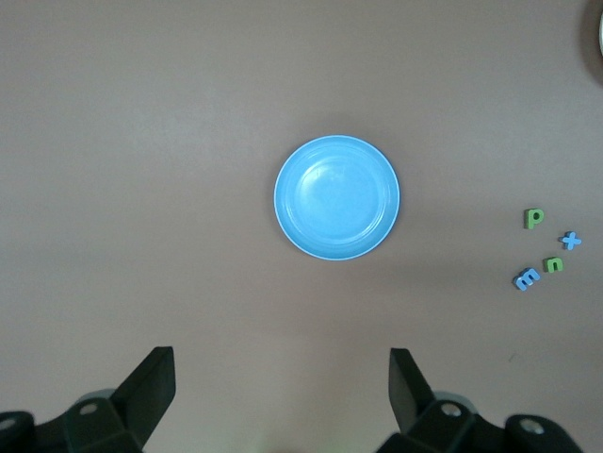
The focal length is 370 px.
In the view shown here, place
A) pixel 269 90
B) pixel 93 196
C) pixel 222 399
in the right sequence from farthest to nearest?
pixel 222 399 → pixel 93 196 → pixel 269 90

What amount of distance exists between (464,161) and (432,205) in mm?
84

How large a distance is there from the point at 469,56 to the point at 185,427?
0.817 metres

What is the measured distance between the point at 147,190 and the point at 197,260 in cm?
14.7

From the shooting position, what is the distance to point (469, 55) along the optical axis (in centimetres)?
56.1

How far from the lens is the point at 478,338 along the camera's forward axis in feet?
2.085

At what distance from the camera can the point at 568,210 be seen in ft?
1.945

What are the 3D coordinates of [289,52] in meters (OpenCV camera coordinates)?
(-0.023, -0.281, 0.574)

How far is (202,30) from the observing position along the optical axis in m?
0.575

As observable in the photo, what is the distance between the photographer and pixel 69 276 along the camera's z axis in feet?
2.147

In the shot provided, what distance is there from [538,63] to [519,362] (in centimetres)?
49.7

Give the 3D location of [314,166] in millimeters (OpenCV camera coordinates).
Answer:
(16, -104, 595)

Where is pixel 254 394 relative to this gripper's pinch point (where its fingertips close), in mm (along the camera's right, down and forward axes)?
(-82, 240, 510)

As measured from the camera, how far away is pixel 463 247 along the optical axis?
61.1 centimetres

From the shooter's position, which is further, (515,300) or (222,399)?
(222,399)

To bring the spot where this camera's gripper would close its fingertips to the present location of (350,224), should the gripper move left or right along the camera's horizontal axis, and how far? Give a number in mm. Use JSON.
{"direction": "right", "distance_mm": 87}

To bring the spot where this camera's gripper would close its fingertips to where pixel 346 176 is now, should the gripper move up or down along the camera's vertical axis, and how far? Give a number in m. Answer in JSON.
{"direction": "up", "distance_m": 0.149}

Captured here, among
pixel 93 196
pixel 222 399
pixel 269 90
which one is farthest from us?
pixel 222 399

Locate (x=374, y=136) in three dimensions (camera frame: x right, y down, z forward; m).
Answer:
(0.113, -0.152, 0.589)

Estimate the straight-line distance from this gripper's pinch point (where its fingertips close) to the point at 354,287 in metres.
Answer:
0.478

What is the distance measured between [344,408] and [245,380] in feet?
0.621

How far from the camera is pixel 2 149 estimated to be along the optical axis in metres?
0.622

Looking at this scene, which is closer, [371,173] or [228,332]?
[371,173]

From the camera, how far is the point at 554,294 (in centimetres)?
61.7

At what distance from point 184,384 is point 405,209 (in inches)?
20.18

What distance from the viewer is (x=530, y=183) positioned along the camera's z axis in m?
0.589

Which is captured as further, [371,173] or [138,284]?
[138,284]
